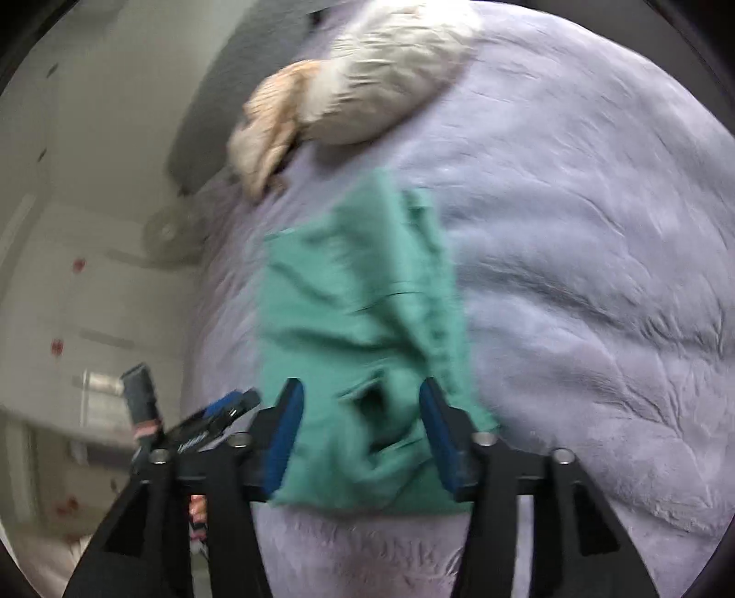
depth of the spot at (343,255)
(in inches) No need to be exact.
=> Approximately 11 in
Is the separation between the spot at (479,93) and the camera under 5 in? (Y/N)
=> N
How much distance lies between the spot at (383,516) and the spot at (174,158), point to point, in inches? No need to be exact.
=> Approximately 78 in
